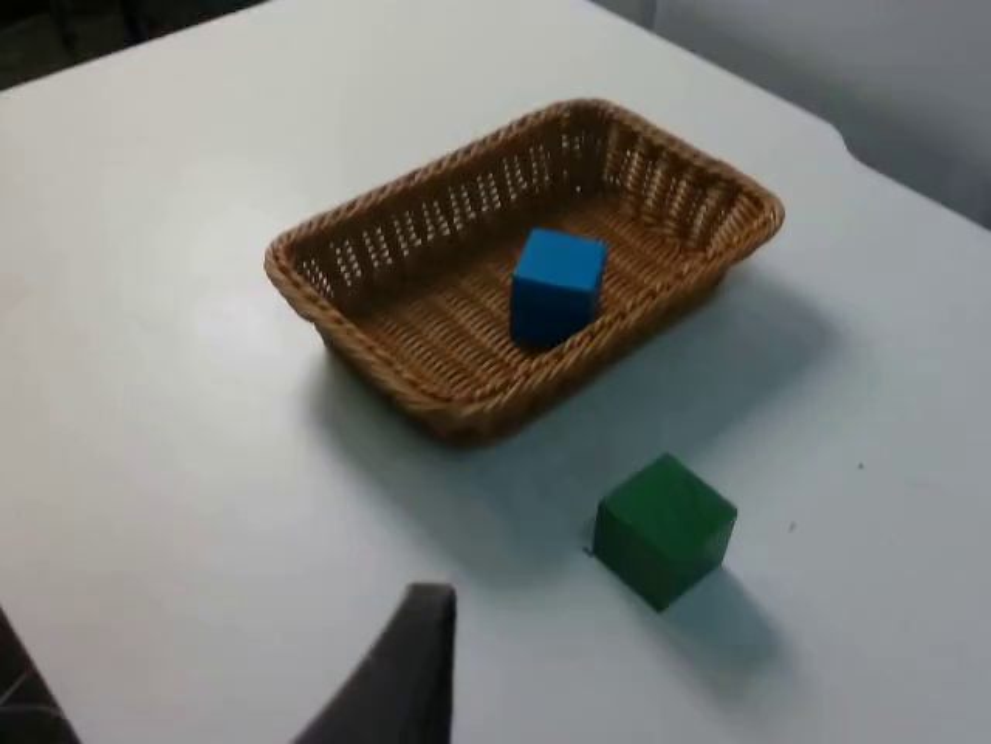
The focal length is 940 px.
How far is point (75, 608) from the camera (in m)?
0.477
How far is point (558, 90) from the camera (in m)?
0.824
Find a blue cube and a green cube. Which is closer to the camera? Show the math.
Blue cube: at (559, 270), depth ≈ 56.4 cm
Green cube: at (666, 523), depth ≈ 45.6 cm
Comparison: 45.6 < 56.4
Closer to the camera: green cube
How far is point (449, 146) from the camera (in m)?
0.761
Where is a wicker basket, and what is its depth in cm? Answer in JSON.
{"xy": [397, 275], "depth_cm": 63.6}
